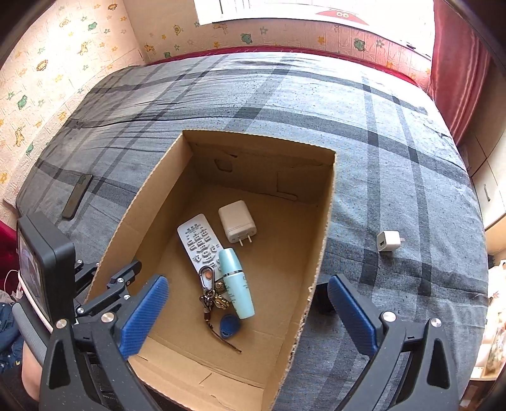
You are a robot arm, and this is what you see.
In the horizontal range covered by the small white USB cube at (387, 240) and the white plug charger at (237, 223), is the small white USB cube at (387, 240) at the left or right end?
Right.
To keep the white plug charger at (237, 223) from colliding with the small white USB cube at (387, 240), which sideways direction in the image should it not be moved, left or right?
Right.
